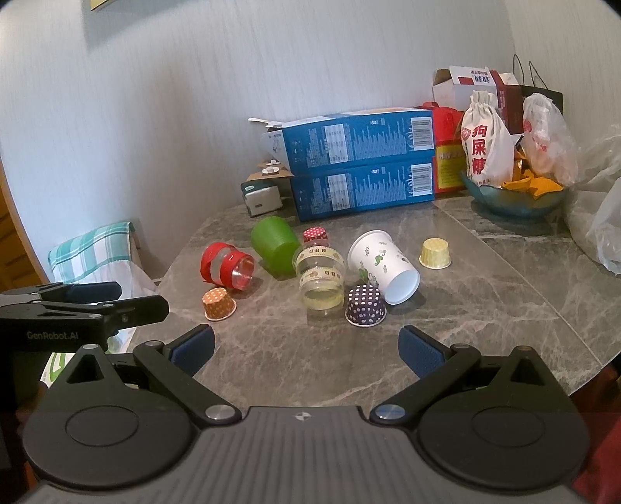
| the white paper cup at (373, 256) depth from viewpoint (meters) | 0.333 |
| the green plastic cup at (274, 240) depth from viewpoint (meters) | 0.427 |
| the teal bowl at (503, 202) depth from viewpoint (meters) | 0.411 |
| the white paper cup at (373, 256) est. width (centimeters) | 5.4 |
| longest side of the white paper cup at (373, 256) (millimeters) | 97 |
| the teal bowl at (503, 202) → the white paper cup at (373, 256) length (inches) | 11.4 |
